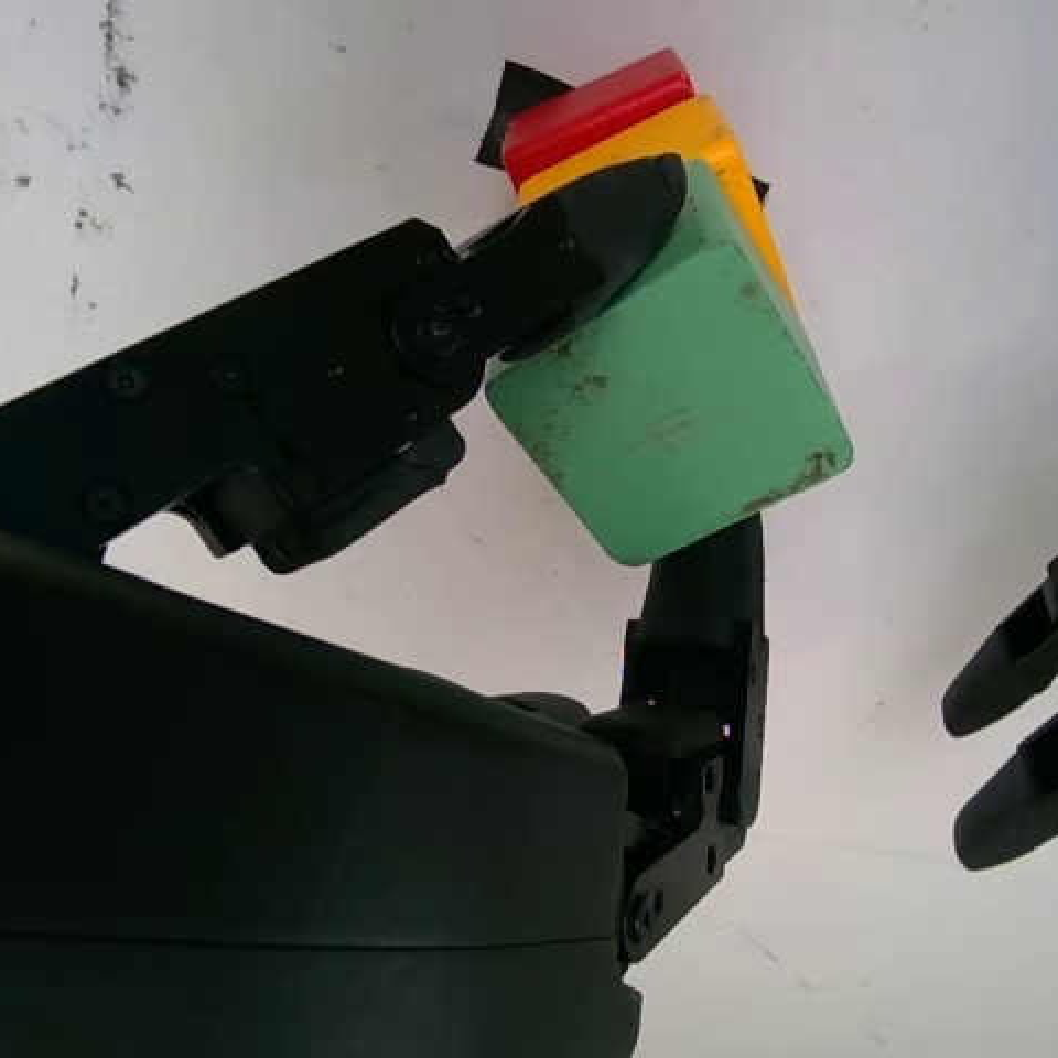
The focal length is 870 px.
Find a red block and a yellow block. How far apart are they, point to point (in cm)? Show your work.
Red block: at (624, 98), depth ~ 20.4 cm
Yellow block: at (688, 120), depth ~ 18.5 cm
Difference across the image ~ 1.9 cm
Depth difference = 20.4 - 18.5 = 1.9 cm
Distance = sqrt(difference across the image**2 + depth difference**2) = sqrt(1.9**2 + 1.9**2) = 2.7 cm
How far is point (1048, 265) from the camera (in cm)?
27.6
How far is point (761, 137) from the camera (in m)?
0.255
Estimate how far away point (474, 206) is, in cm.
26.9
